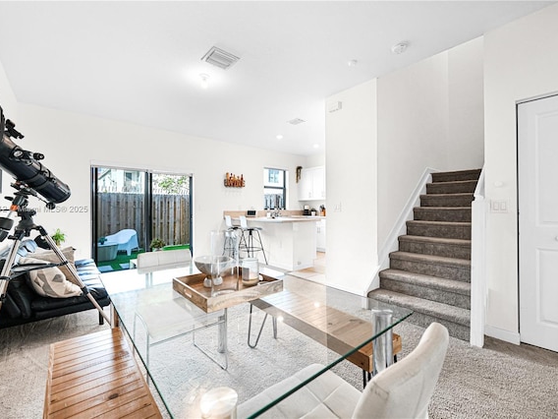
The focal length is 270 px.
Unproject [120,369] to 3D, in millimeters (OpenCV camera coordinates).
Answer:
(-750, 753, 1283)

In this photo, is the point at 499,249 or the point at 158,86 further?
the point at 158,86

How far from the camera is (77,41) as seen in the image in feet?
7.87

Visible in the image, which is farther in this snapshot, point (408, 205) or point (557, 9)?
point (408, 205)

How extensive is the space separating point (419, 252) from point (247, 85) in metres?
2.91

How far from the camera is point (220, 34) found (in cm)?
237

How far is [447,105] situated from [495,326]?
366cm

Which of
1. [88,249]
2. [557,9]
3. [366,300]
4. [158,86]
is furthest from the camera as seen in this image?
[88,249]

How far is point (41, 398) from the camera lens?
164 cm

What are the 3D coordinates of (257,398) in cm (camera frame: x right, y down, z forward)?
(-8, 68, 99)

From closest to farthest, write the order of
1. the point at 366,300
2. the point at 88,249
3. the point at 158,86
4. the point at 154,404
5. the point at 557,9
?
1. the point at 154,404
2. the point at 366,300
3. the point at 557,9
4. the point at 158,86
5. the point at 88,249

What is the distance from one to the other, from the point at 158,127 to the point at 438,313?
16.1 ft

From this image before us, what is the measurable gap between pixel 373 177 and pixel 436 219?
1.07 m

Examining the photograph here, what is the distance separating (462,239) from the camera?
10.3 feet

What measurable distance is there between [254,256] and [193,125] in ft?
9.12

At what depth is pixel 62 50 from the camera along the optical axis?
252 cm

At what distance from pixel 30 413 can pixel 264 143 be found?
17.5ft

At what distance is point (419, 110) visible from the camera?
3999 millimetres

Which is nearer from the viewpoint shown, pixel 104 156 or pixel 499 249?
pixel 499 249

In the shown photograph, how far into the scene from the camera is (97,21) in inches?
85.1

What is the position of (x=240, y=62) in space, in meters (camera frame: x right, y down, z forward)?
(-0.40, -1.52, 2.82)

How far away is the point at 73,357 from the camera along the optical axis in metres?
1.38

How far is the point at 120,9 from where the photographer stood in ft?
6.72
